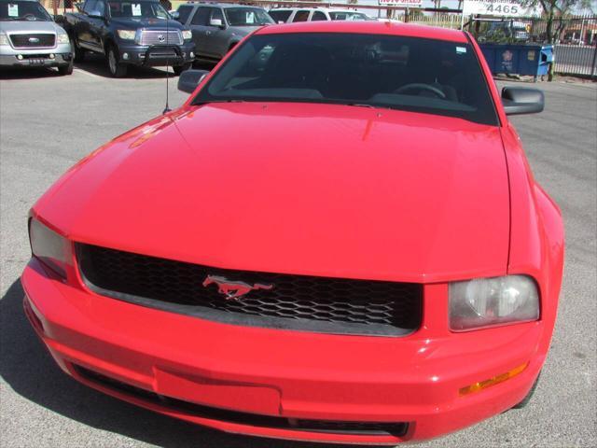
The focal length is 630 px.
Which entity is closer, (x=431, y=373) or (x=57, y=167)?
(x=431, y=373)

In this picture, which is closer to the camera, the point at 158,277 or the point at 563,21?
the point at 158,277

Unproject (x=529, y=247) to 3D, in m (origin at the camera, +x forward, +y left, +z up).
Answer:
(2.03, -0.75, -0.08)

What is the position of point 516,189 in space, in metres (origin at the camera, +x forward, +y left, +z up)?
(2.35, -0.82, 0.13)

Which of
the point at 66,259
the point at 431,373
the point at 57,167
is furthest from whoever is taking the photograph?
the point at 57,167

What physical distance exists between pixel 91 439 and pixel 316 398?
3.43ft

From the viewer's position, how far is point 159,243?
1997 mm

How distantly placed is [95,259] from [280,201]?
68 cm

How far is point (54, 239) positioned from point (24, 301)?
0.36 metres

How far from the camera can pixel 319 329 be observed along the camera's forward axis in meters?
1.94

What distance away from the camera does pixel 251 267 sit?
1.90m

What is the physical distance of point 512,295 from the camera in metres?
1.98

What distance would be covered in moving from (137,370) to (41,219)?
0.70 metres

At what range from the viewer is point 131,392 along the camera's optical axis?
2158 millimetres

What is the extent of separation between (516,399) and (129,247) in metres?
1.34

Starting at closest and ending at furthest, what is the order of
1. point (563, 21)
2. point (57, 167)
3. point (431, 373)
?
point (431, 373)
point (57, 167)
point (563, 21)

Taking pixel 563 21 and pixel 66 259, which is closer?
pixel 66 259

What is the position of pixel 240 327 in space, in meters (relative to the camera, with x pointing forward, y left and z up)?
(1.95, 0.18, -0.32)

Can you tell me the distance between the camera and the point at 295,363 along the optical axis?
6.04 ft

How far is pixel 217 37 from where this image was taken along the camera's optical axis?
15727 mm

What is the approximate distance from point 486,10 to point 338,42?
18308 mm

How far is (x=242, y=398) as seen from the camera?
1.89m

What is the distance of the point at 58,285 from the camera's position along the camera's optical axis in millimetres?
2219
